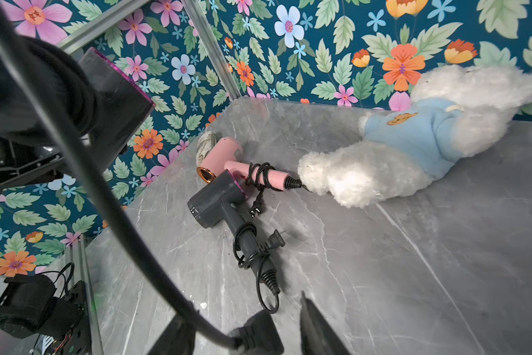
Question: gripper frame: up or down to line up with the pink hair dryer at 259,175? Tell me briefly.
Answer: You'd move down.

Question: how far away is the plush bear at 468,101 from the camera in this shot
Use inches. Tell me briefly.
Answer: Around 11.0 inches.

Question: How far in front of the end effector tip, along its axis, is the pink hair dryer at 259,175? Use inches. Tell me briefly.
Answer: 14.1 inches.

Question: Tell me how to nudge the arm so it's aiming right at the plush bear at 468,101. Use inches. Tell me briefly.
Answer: Correction is 11.5 inches right and 2.2 inches up.

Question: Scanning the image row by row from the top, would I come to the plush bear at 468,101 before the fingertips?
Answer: Yes.

